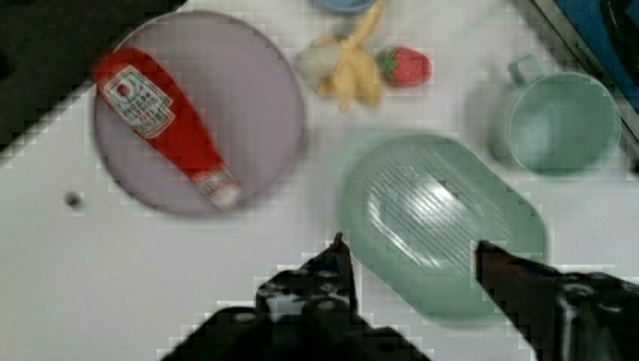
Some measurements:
In this picture, how far from the camera is pixel (473, 170), in inches? Answer: 21.0 inches.
Which has the lower depth value, pixel (362, 235) or pixel (362, 331)? Answer: Pixel (362, 331).
What depth would a depth sensor at the camera report for pixel (570, 285), in inches? Answer: 5.0 inches.
From where this photo was taken, how far away is pixel (419, 336), in inches? Answer: 22.0 inches.
What's the range from the camera to pixel (511, 206), in inches? Answer: 20.9 inches.
Compute the depth of pixel (253, 87) in camera coordinates. Answer in inches. Answer: 20.7 inches.
